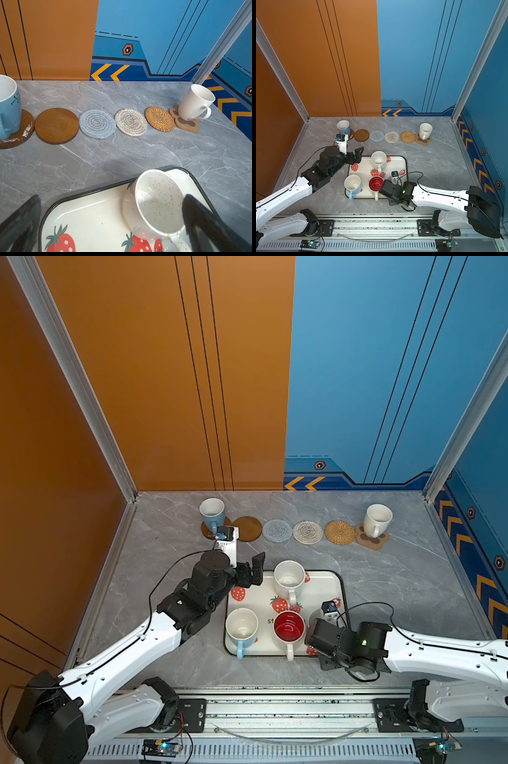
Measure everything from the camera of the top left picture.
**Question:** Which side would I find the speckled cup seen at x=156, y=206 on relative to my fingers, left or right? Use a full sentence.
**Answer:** In the photo, the speckled cup seen at x=156, y=206 is found to the right of the gripper.

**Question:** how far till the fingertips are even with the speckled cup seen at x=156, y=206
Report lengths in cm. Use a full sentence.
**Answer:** The approach depth from the fingertips to the speckled cup seen at x=156, y=206 is about 13.1 centimetres.

